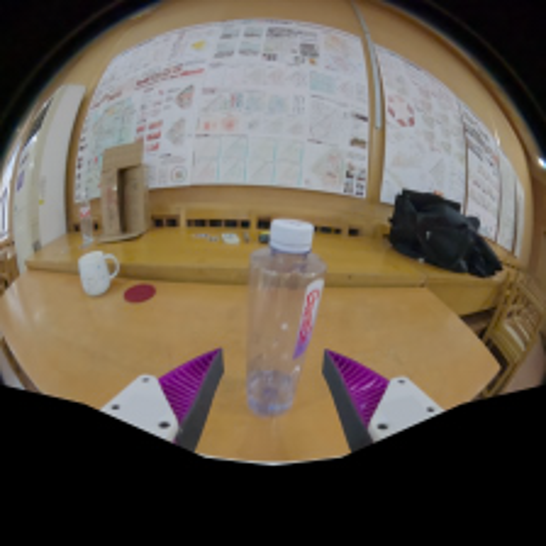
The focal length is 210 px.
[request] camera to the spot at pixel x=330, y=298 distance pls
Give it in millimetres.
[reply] Around 521 mm.
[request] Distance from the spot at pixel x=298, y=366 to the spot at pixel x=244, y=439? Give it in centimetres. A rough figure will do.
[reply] Approximately 12 cm.
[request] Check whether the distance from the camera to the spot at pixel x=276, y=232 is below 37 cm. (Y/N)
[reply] Y
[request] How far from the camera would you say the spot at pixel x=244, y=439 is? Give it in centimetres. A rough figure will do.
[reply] It's roughly 19 cm from the lens.
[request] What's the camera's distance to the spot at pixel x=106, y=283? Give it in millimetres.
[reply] I'd estimate 423 mm.
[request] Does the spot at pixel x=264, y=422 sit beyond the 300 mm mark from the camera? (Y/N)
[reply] N
